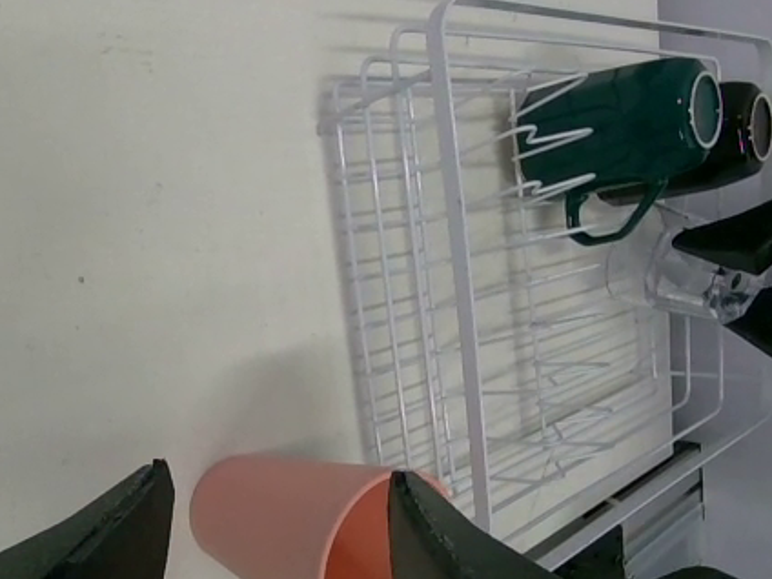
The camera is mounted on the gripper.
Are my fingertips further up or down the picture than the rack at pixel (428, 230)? down
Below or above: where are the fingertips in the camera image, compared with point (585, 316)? below
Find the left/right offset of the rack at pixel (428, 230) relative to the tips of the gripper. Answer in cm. 8.5 cm right
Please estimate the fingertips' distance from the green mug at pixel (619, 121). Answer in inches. about 16.4 in
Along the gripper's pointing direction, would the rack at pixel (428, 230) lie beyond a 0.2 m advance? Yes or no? yes
